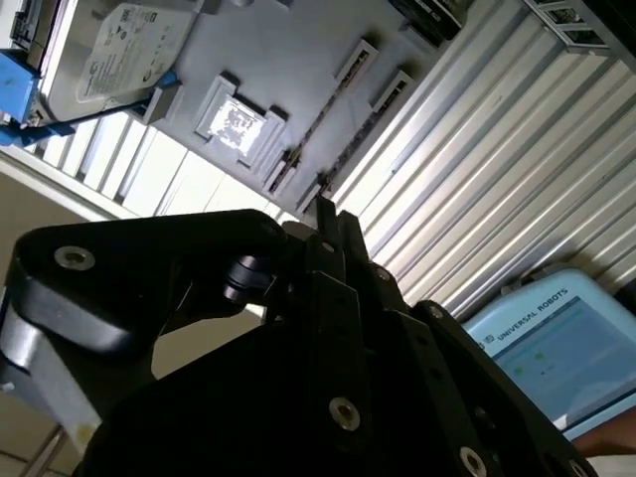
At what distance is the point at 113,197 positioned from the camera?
38.3cm

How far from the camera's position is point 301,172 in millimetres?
352

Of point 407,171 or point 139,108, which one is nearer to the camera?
point 139,108

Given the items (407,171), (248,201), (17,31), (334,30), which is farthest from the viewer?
(248,201)

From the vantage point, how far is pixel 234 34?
302 mm

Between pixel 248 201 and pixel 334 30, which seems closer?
pixel 334 30

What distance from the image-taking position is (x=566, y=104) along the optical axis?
322mm

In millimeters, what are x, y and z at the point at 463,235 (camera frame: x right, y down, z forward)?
(143, -3, 384)

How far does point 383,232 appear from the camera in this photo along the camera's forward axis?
385 millimetres

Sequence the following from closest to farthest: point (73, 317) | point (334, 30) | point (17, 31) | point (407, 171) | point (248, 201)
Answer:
point (73, 317) < point (17, 31) < point (334, 30) < point (407, 171) < point (248, 201)

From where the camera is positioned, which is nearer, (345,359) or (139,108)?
(345,359)

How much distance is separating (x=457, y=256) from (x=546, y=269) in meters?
0.082

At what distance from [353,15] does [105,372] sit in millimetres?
300

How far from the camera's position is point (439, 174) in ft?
1.166

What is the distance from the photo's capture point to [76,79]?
0.671ft

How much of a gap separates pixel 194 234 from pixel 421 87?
11.17 inches

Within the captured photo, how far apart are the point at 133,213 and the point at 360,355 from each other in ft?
1.226

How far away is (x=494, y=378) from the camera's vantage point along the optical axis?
0.093 meters

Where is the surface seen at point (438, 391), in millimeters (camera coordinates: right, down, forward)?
(23, 29, 74)

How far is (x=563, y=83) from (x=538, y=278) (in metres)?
0.175

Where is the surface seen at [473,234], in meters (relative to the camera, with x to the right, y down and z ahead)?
(0.152, -0.004, 0.381)

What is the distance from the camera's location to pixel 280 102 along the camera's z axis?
0.324 m
